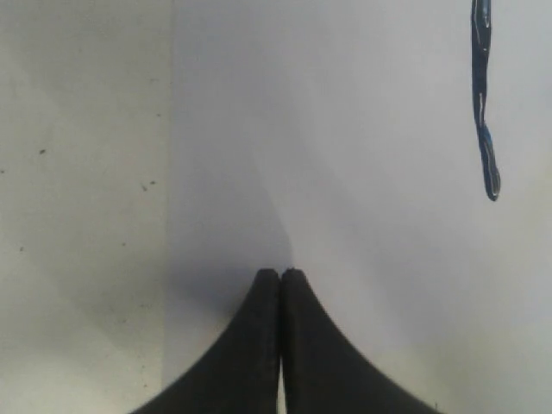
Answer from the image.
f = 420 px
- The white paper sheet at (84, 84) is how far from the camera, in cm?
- 10.2 cm
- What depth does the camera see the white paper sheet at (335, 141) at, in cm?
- 13.2 cm
